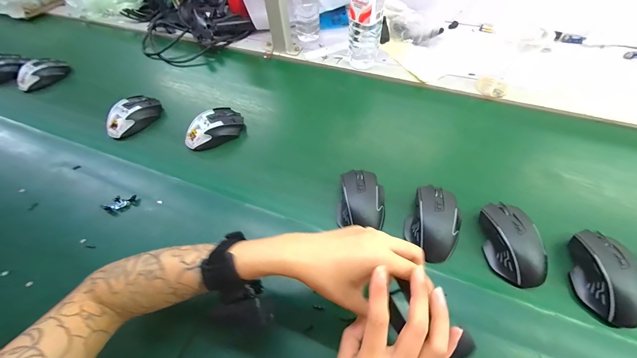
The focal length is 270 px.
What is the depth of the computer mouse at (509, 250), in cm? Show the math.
Endpoints: (499, 202), (525, 288)
Real size ≈ 12.5 cm
Size in pixels = √((525 − 499)² + (288 − 202)²) = 90 px
Depth = focal length × real size ÷ size in pixels = 270 × 12.5 ÷ 90 = 37.5 cm
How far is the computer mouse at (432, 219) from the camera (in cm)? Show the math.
Endpoints: (432, 184), (432, 263)
Real size ≈ 11.6 cm
Size in pixels = 263 − 184 = 79 px
Depth = focal length × real size ÷ size in pixels = 270 × 11.6 ÷ 79 = 39.6 cm
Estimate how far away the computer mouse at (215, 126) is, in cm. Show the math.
Endpoints: (184, 142), (243, 117)
Real size ≈ 12.8 cm
Size in pixels = √((243 − 184)² + (142 − 117)²) = 64 px
Depth = focal length × real size ÷ size in pixels = 270 × 12.8 ÷ 64 = 54.0 cm
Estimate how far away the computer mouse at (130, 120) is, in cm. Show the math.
Endpoints: (106, 129), (160, 102)
Real size ≈ 13.0 cm
Size in pixels = √((160 − 106)² + (129 − 102)²) = 60 px
Depth = focal length × real size ÷ size in pixels = 270 × 13.0 ÷ 60 = 58.5 cm
